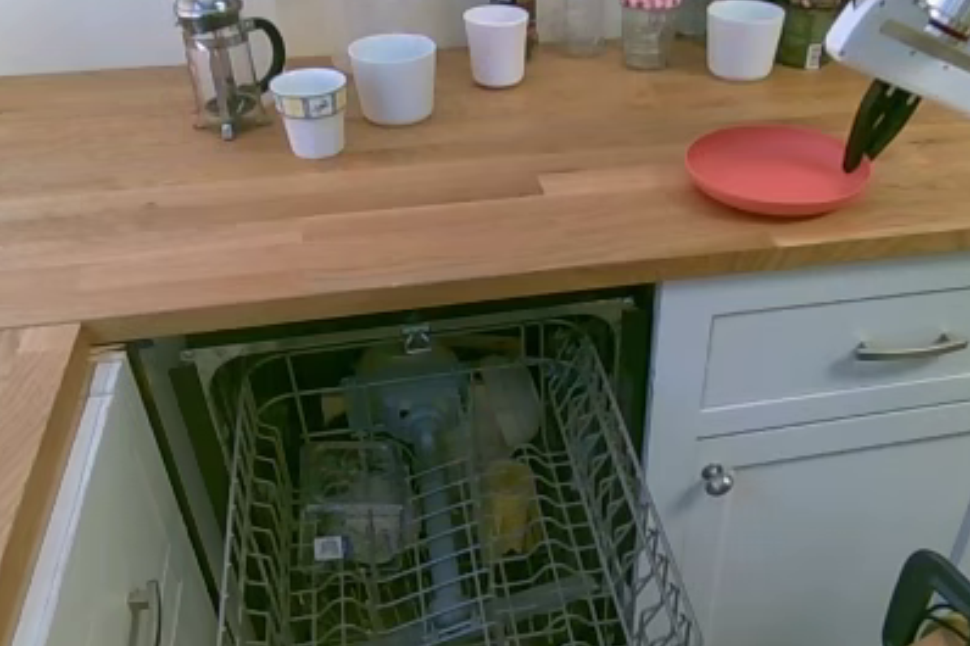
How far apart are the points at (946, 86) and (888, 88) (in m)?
0.060
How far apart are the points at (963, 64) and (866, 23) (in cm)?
12.6
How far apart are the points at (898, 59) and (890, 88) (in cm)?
3.4
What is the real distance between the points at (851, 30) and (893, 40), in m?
0.046
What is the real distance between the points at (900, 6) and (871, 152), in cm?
15.4
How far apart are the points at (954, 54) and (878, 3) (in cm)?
10.9
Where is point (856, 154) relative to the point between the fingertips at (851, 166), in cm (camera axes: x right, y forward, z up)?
-0.2, -2.1, 0.8
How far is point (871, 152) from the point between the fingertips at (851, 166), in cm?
2.7
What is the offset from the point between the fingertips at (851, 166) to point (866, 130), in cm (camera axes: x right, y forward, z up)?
0.3, -3.7, 3.0
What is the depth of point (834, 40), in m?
0.916
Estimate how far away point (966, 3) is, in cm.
87.6
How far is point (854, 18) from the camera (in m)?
0.898
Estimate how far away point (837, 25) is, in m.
0.919
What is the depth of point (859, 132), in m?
0.993
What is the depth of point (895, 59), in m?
0.924
